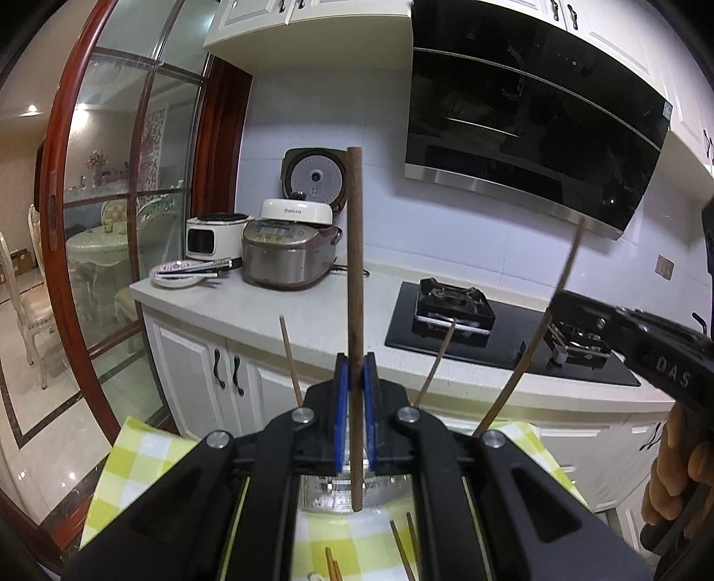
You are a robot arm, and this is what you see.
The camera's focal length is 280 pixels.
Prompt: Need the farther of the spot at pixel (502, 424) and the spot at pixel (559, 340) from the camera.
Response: The spot at pixel (559, 340).

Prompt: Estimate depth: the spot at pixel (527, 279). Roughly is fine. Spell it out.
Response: Ninety-four centimetres.

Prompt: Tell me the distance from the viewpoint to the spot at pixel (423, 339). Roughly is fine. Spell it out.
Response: Sixty centimetres.

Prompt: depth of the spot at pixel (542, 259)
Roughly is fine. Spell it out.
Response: Ninety centimetres.

